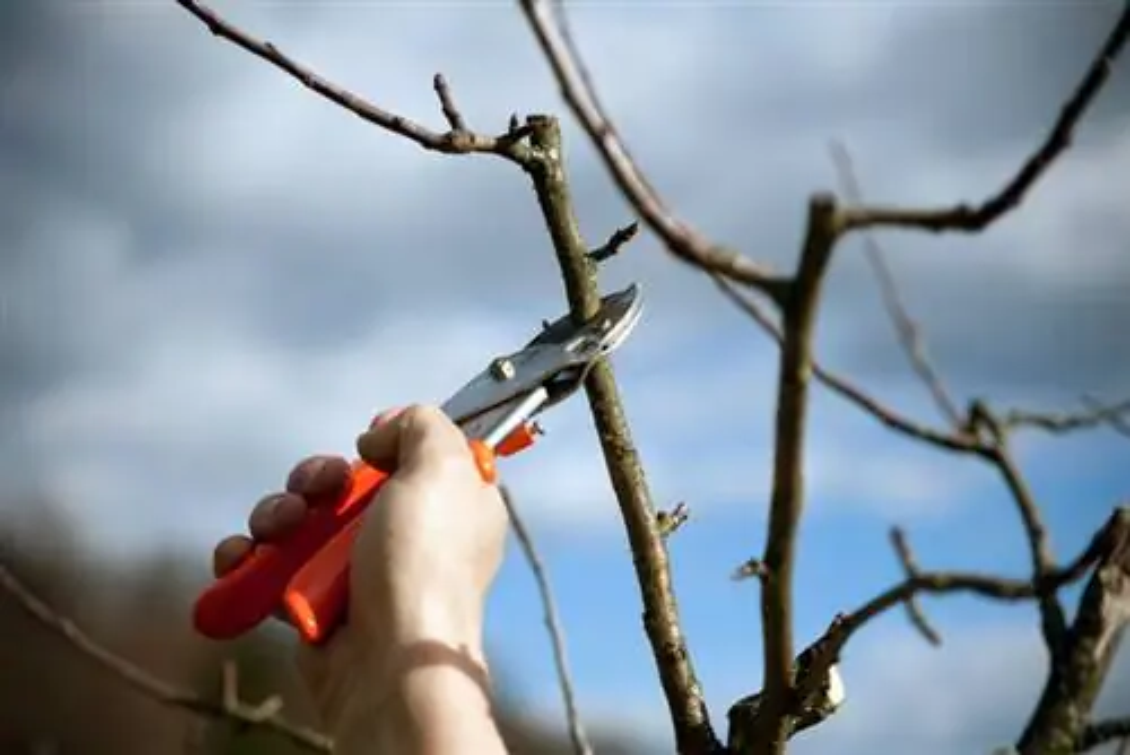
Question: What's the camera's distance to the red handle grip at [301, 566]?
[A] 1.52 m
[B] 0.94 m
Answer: B

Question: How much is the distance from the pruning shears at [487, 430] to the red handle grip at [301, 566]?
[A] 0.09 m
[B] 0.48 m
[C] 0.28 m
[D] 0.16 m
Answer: A

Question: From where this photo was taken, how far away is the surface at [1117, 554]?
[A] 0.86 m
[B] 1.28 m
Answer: A

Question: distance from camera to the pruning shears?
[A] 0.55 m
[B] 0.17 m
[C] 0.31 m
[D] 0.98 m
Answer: D

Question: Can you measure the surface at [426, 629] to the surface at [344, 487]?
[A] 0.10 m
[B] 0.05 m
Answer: A

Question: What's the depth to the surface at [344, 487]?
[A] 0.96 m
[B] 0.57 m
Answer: A

